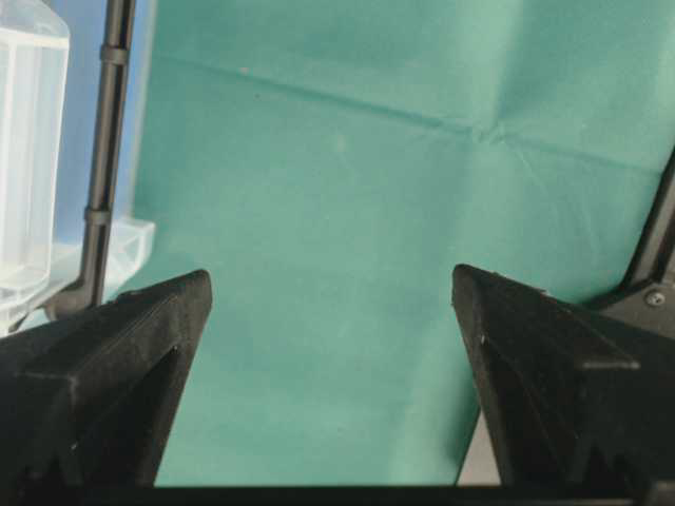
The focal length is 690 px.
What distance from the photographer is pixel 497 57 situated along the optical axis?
0.325 meters

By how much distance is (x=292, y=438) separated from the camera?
396mm

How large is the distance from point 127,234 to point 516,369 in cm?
25.5

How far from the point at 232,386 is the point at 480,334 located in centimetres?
27.2

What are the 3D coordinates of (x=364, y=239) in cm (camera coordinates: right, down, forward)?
(1.6, -1.1, 35.7)

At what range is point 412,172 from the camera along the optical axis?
1.131ft

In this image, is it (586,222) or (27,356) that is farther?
(586,222)

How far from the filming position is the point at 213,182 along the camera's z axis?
0.356 m

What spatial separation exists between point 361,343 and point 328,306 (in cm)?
2.8

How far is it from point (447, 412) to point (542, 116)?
167 millimetres

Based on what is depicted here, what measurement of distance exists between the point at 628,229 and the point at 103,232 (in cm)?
24.7

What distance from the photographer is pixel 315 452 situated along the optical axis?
1.304ft

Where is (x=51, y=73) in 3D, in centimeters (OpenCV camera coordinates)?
(-7.8, -5.2, 18.9)

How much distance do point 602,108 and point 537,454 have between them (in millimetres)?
252

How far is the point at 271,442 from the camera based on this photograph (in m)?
0.398

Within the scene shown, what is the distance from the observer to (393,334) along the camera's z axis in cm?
37.1

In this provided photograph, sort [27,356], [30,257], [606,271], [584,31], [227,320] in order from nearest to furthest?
1. [27,356]
2. [30,257]
3. [584,31]
4. [606,271]
5. [227,320]

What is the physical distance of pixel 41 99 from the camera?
19.0 cm

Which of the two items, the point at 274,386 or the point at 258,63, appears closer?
the point at 258,63

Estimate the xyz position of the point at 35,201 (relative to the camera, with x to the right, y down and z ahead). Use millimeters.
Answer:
(-87, -17, 200)

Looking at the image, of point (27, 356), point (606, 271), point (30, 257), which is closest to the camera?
point (27, 356)

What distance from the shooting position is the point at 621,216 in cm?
33.9
